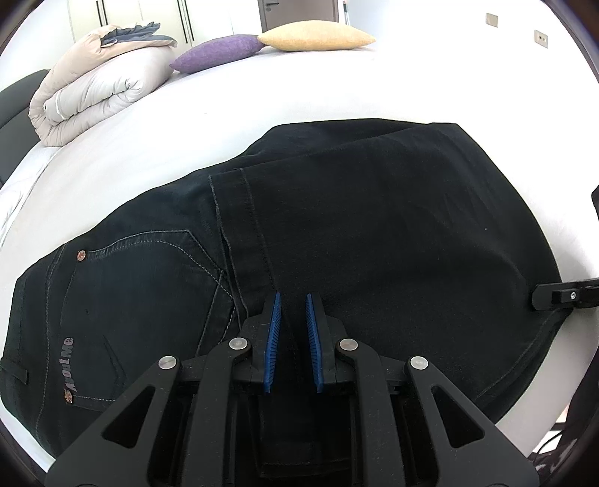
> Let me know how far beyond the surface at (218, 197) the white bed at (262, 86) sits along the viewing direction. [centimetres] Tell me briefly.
Estimated 22.6 cm.
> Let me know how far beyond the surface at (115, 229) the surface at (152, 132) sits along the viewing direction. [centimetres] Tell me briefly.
Estimated 17.9 cm.
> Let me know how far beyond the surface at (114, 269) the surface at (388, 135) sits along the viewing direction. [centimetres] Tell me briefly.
Estimated 5.0 cm.
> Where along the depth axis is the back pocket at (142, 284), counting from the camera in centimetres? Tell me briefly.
About 10.9 cm.
